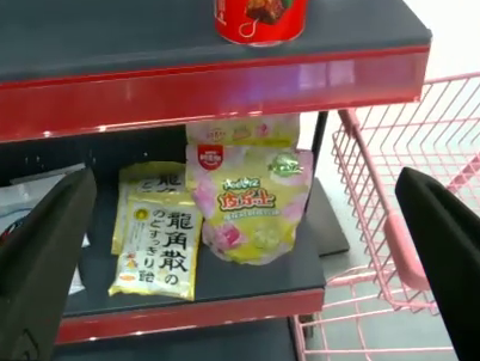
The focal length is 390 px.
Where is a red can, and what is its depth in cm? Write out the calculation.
Location: (260, 5)
Edges: (215, 13), (305, 13)
Size in the image = 305 - 215 = 90 px
True size ≈ 6.2 cm
Depth = focal length * true size / size in the image = 390 * 6.2 / 90 = 26.9 cm
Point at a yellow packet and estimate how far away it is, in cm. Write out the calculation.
Location: (160, 248)
Edges: (124, 243), (198, 250)
Size in the image = sqrt((198 - 124)^2 + (250 - 243)^2) = 74 px
True size ≈ 11.9 cm
Depth = focal length * true size / size in the image = 390 * 11.9 / 74 = 62.7 cm
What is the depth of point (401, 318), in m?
1.047
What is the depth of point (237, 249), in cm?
60.6
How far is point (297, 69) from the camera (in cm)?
28.0
